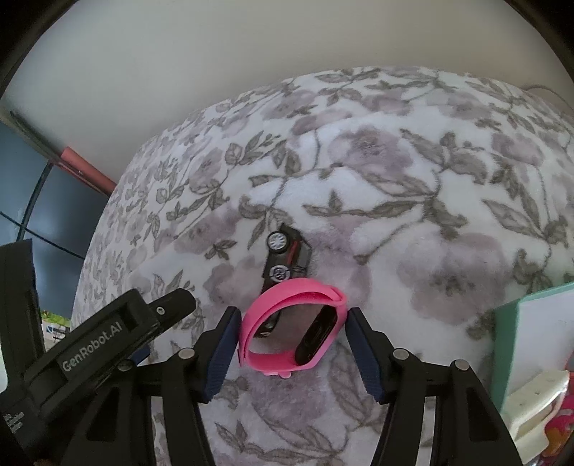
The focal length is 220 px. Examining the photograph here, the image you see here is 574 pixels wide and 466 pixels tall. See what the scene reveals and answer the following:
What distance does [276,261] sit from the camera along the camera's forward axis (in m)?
0.128

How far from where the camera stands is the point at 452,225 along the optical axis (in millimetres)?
111

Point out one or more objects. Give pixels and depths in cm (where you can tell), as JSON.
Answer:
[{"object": "pink band", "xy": [292, 324]}, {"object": "floral blanket", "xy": [413, 201], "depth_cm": 13.3}, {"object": "toy car", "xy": [287, 251], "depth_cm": 12.8}]

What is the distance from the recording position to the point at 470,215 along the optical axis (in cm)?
11.1

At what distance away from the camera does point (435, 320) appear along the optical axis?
0.341ft

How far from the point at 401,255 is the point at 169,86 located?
56.7 cm

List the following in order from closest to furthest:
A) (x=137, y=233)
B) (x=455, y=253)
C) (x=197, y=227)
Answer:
1. (x=455, y=253)
2. (x=197, y=227)
3. (x=137, y=233)

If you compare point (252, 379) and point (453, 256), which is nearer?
point (453, 256)

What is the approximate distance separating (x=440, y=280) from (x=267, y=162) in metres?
0.181

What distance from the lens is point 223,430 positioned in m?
0.128

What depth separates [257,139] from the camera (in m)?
0.234

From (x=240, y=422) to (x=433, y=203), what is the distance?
210 millimetres

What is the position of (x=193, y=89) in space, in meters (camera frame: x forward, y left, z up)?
(0.350, 0.215, 0.359)

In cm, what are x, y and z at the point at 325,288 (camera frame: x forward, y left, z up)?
(10.9, -1.7, -1.8)

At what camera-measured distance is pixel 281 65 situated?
27.2cm

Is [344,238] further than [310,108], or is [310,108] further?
[310,108]

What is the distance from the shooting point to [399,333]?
0.111 metres

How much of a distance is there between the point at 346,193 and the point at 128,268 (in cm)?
31.4
